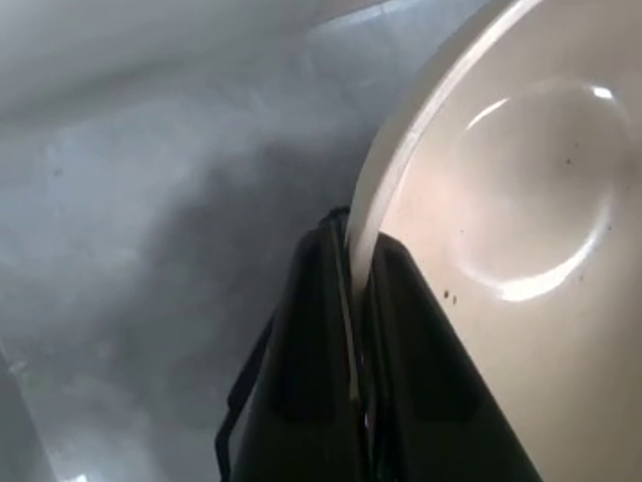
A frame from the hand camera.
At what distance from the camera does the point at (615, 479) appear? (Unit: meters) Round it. It's roughly 0.15 meters from the lens.
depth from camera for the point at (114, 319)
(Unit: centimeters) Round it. I'd estimate 67 centimeters.
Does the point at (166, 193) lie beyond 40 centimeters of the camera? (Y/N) Y
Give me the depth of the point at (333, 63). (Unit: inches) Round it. The point at (333, 63) sits about 26 inches away.
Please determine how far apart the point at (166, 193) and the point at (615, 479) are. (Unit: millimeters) I get 582 millimeters.
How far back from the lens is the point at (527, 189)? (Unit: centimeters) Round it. Maybe 17 centimeters.
